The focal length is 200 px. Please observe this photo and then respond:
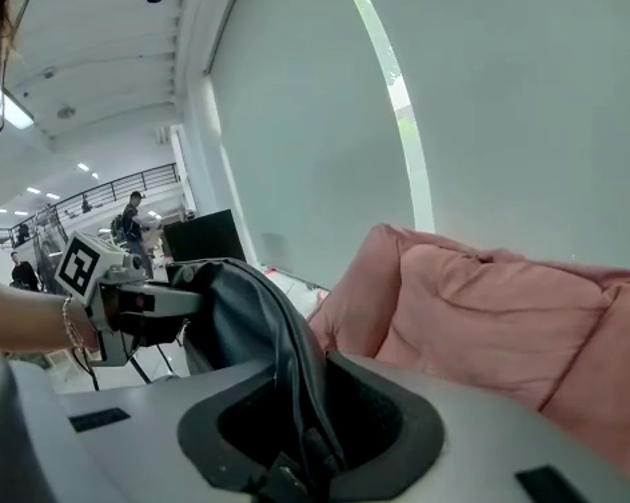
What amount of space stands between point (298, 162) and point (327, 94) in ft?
1.14

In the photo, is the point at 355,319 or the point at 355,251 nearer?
the point at 355,319

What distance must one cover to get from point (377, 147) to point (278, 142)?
627 mm

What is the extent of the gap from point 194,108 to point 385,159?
2.03 metres

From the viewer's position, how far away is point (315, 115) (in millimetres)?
720

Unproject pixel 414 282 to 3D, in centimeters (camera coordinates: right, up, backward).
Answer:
(20.4, -6.3, -38.7)

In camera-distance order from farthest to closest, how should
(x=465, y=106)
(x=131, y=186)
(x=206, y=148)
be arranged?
(x=131, y=186)
(x=206, y=148)
(x=465, y=106)

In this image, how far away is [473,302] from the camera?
26.5 centimetres

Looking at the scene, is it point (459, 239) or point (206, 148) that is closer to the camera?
point (459, 239)

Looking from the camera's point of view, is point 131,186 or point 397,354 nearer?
point 397,354

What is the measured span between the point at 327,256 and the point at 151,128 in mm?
3135

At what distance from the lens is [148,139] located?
4831 millimetres

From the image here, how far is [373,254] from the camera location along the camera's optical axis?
0.50m

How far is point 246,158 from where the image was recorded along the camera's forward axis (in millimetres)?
1401

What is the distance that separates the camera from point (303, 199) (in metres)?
0.99

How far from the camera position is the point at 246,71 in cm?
99.0

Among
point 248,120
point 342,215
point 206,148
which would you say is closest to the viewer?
point 342,215

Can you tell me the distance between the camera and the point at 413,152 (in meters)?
0.49

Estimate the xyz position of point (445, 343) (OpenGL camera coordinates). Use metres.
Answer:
(0.231, -0.163, -0.304)

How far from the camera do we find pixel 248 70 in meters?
0.96

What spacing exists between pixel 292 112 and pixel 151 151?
7.04 meters

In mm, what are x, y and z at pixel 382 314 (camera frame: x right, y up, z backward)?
(161, -150, -458)

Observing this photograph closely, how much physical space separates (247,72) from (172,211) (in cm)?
641.6
